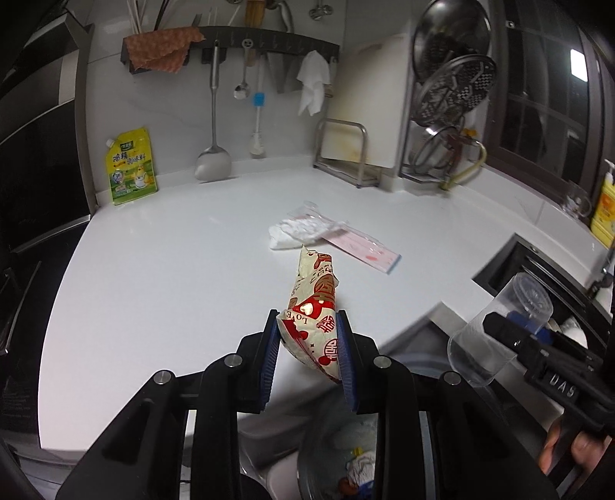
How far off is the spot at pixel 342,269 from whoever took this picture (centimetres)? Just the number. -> 30.0
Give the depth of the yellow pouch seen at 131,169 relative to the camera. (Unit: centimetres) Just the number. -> 42.8
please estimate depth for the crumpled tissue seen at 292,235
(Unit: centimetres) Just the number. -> 31.2
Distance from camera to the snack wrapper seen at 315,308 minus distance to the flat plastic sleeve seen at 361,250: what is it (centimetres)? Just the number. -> -20.6
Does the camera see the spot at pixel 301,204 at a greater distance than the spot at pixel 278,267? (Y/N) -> Y
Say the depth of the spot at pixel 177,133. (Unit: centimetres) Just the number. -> 47.0
